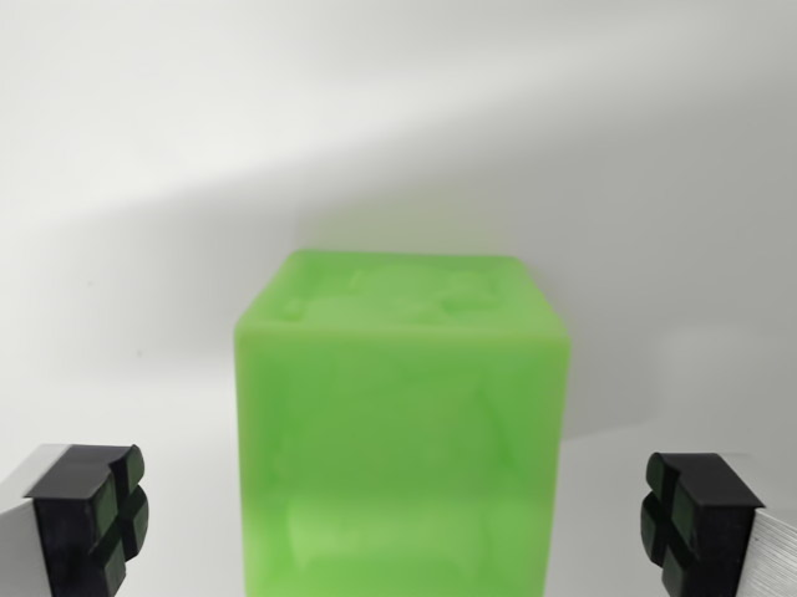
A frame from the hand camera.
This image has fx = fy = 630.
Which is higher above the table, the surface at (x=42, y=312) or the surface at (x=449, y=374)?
the surface at (x=449, y=374)

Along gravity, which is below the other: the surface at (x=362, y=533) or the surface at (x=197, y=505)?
the surface at (x=197, y=505)

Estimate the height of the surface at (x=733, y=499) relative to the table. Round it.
around 7 centimetres

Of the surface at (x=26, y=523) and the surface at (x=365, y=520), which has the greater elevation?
the surface at (x=26, y=523)

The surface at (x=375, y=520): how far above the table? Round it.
around 5 centimetres

